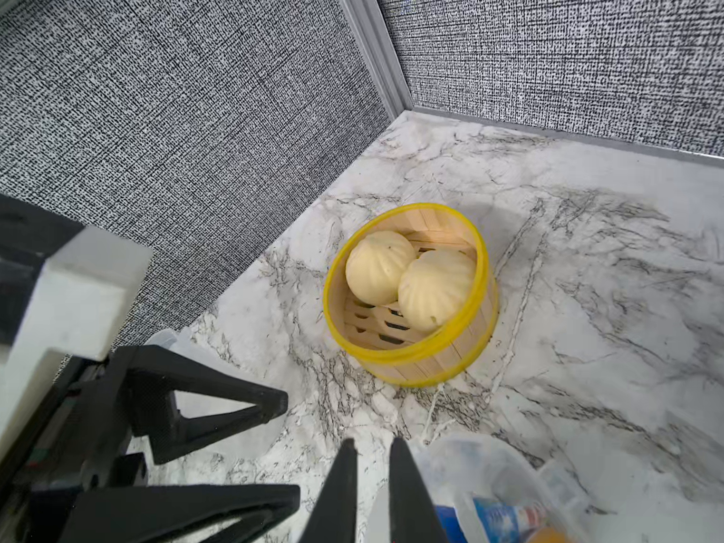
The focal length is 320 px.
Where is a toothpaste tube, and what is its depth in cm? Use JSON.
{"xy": [502, 519], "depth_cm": 12.1}
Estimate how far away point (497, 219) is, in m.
0.368
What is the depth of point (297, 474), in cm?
30.6
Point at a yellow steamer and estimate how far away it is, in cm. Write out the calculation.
Position in the image: (421, 355)
Edge pixels: (353, 358), (479, 232)
Size in the image = √((479 − 353)² + (358 − 232)²) = 178 px
Actual size ≈ 15.2 cm
Distance from the camera = focal length × actual size / size in the image = 320 × 15.2 / 178 = 27.3 cm
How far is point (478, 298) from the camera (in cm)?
25.4
